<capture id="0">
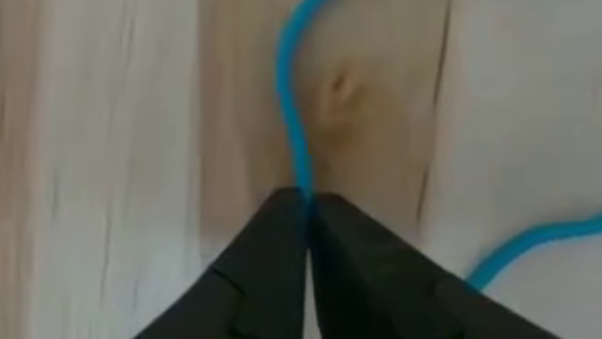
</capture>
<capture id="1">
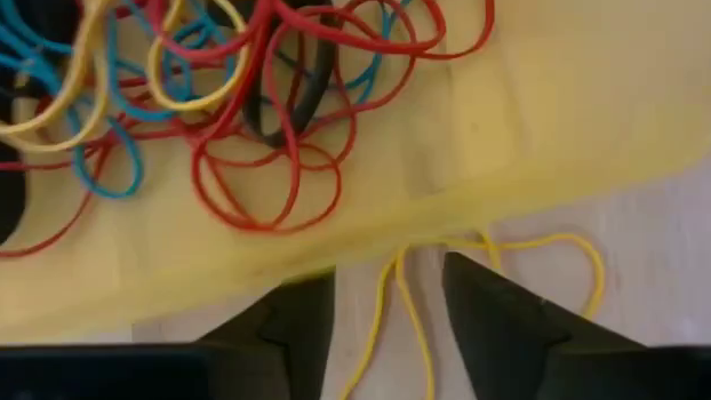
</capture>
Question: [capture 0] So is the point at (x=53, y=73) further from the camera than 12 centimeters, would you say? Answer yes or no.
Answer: no

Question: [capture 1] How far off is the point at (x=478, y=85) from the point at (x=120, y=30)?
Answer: 13 centimeters

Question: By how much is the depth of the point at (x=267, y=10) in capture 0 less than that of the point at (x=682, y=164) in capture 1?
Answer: 6 centimeters

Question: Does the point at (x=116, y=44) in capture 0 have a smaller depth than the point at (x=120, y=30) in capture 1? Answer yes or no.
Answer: yes

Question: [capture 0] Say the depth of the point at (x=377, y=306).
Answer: 7 centimeters

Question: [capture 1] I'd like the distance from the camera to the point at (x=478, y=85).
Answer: 13 centimeters

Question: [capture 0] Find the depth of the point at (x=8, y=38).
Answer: 7 centimeters

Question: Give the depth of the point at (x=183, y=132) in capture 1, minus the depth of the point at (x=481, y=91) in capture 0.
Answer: 4 centimeters

